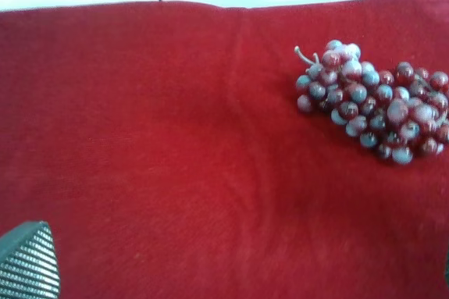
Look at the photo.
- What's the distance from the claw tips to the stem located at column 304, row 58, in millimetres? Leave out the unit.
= 400
